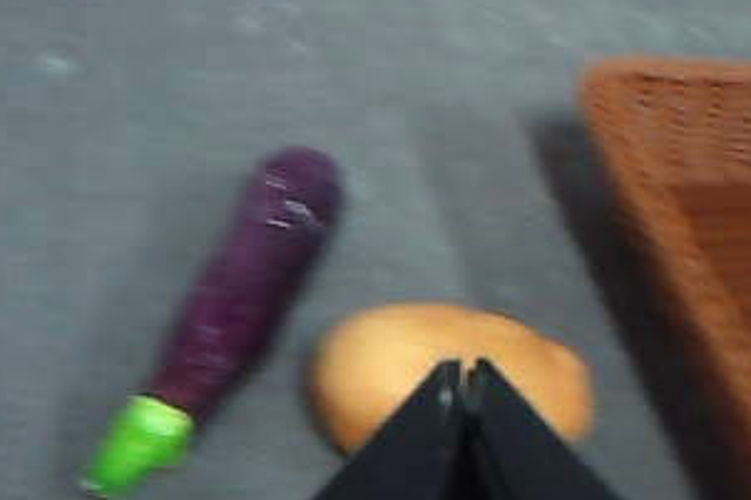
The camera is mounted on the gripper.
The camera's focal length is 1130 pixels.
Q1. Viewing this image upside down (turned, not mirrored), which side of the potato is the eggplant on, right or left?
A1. Right

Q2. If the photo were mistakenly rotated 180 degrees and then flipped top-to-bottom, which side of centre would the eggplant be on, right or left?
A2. Right

